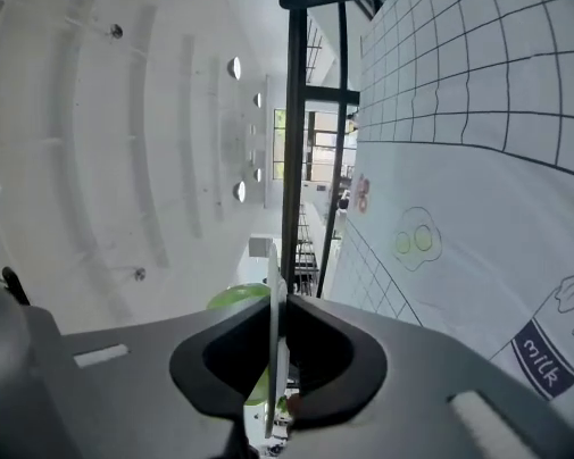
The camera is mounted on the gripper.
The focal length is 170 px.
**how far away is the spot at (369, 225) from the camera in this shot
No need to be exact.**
About 49 centimetres.

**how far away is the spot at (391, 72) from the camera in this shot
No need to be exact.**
About 29 centimetres.

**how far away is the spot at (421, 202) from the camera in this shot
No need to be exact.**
About 27 centimetres.

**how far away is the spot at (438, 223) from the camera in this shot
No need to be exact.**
About 23 centimetres.

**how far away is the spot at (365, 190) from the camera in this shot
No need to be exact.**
About 52 centimetres.

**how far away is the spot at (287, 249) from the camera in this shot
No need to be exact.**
About 85 centimetres.

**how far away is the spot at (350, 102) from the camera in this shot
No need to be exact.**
About 56 centimetres.

